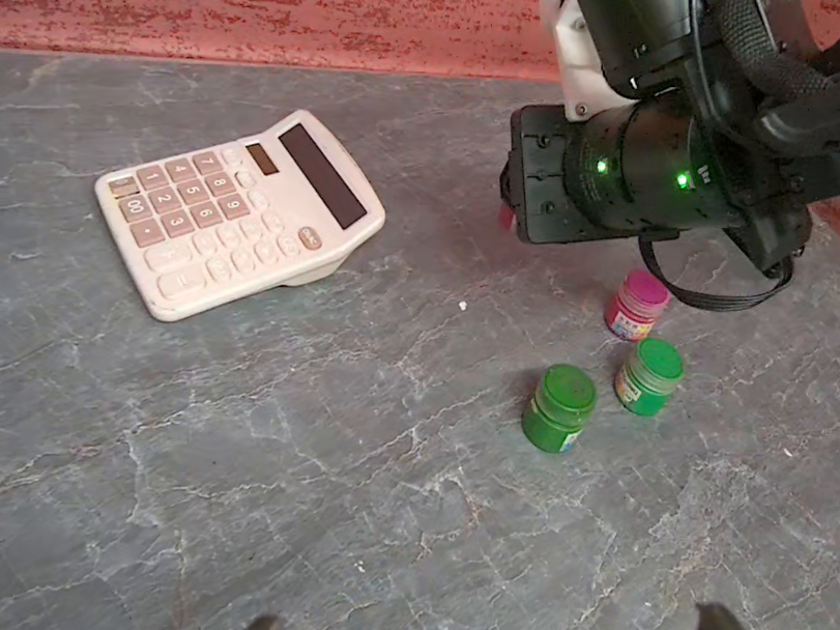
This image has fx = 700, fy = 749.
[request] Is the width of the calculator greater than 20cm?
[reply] no
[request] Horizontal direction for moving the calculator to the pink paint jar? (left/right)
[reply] right
